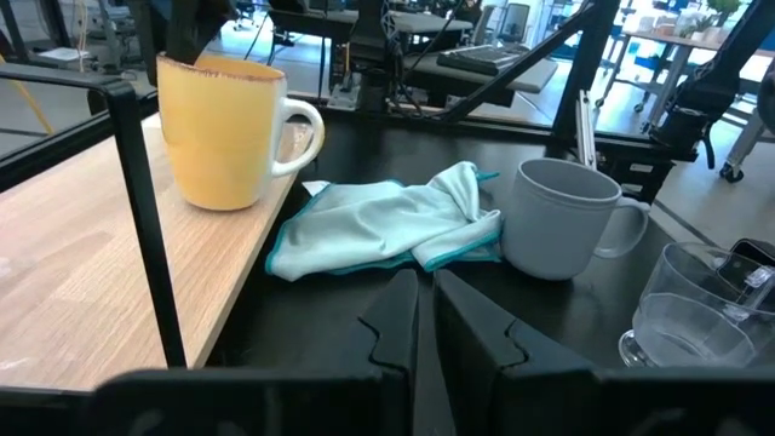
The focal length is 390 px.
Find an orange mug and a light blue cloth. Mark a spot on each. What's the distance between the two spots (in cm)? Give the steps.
Orange mug: pixel (227, 108), depth ≈ 25.0 cm
Light blue cloth: pixel (383, 224), depth ≈ 36.6 cm
Offset in the image plane ≈ 12.3 cm
Depth offset = 36.6 − 25.0 = 11.6 cm
Distance = √(offset in the image plane² + depth offset²) = √(12.3² + 11.6²) = 16.9 cm
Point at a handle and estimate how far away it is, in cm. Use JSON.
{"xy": [609, 253], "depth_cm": 36.8}
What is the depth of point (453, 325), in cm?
8.3
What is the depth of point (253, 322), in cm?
27.7
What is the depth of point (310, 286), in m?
0.316
